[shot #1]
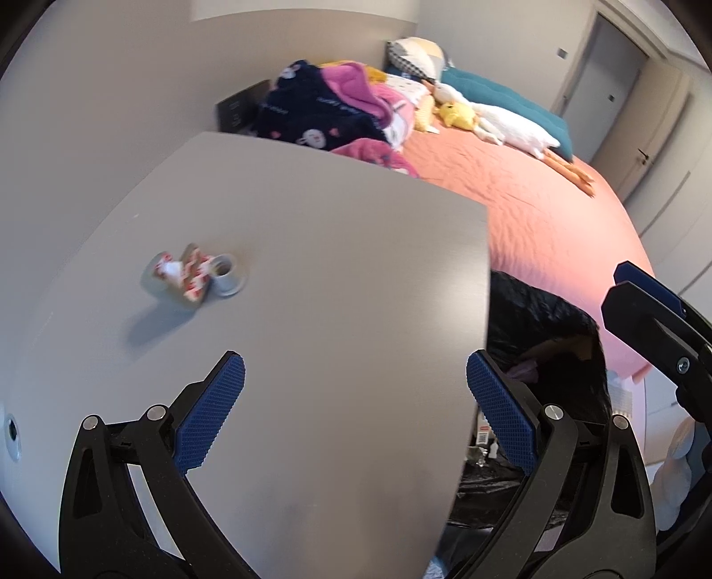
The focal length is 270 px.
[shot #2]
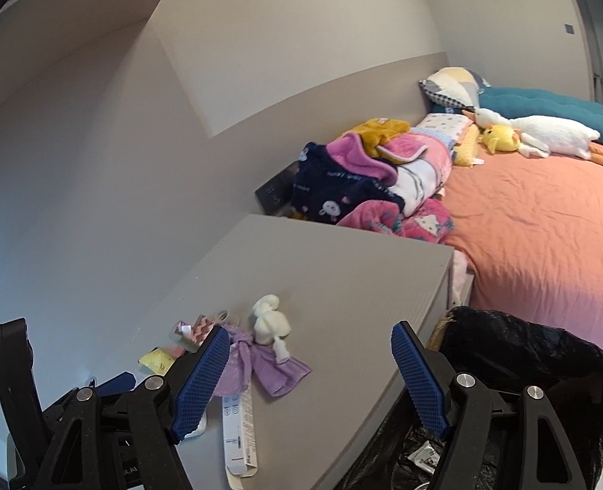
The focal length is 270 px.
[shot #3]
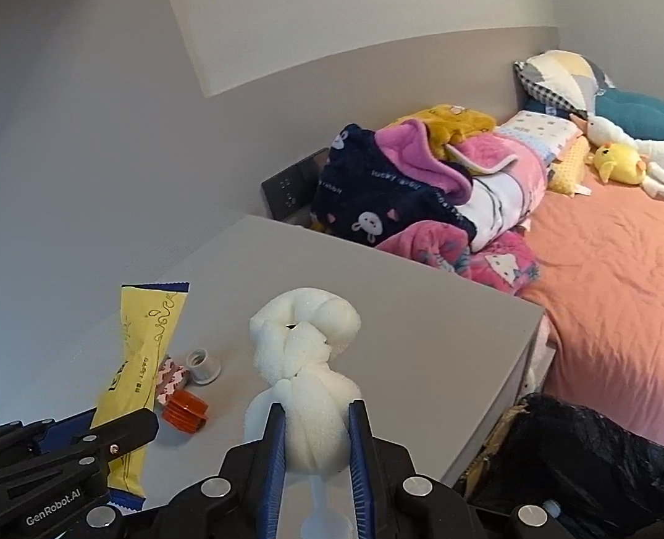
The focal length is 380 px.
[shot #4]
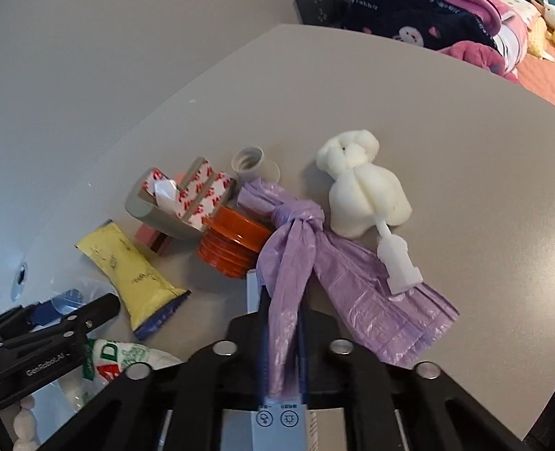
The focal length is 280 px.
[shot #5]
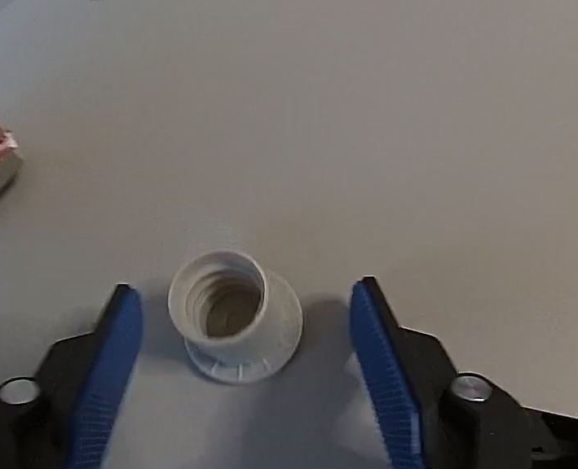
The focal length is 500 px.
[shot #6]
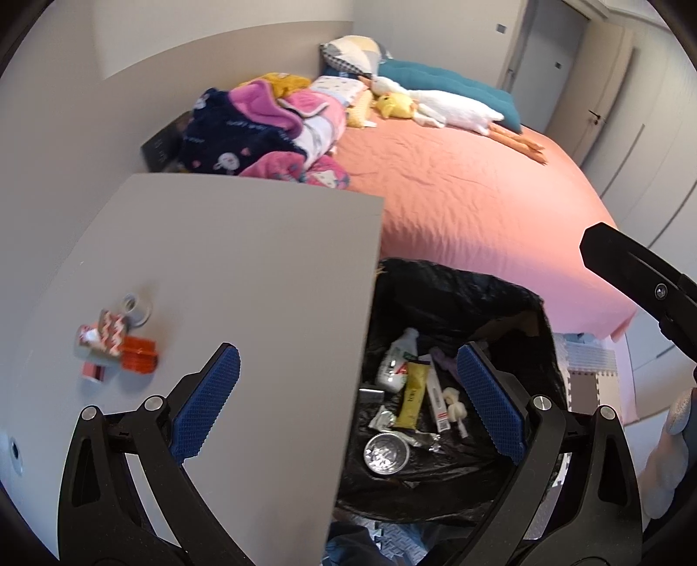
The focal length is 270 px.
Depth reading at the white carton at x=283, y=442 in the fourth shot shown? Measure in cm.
9.6 cm or so.
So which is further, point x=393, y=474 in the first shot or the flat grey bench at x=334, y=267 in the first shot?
the flat grey bench at x=334, y=267 in the first shot
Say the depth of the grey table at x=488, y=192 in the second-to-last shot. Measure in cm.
It's roughly 14.3 cm from the lens.
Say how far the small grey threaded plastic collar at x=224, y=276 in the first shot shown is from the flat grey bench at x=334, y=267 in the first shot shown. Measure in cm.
Around 10.2 cm, point to point.
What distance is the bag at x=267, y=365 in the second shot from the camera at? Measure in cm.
29.2 cm.
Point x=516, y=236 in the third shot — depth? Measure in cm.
Close to 74.3 cm.
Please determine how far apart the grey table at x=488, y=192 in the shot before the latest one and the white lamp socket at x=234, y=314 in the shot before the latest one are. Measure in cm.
Straight line: 8.3 cm.
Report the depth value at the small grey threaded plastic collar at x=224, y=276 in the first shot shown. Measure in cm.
Estimated at 20.6 cm.
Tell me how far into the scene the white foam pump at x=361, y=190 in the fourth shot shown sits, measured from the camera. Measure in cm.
15.0 cm, roughly.
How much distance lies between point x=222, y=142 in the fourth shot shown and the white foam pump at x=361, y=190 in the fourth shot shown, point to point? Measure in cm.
About 15.5 cm.
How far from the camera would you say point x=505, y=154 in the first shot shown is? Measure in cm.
About 110.3 cm from the camera.
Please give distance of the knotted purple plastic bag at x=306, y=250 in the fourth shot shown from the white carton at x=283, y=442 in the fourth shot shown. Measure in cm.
Looks like 9.2 cm.
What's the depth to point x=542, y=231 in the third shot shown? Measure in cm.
88.1 cm or so.
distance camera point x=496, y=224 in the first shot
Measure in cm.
It's 79.7 cm away.
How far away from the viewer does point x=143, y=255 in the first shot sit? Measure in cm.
Depth: 23.2 cm.
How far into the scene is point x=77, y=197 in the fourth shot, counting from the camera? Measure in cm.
About 31.3 cm.
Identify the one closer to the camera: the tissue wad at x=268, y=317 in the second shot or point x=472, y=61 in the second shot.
The tissue wad at x=268, y=317 in the second shot is nearer.
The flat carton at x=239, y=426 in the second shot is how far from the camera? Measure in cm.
That's 22.3 cm.
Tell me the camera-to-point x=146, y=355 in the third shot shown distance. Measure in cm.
Approximately 20.2 cm.
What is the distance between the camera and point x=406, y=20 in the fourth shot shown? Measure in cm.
The camera is 31.9 cm from point x=406, y=20 in the fourth shot shown.
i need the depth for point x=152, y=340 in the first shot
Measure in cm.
Depth: 18.9 cm.
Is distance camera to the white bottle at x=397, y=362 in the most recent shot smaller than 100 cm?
Yes.
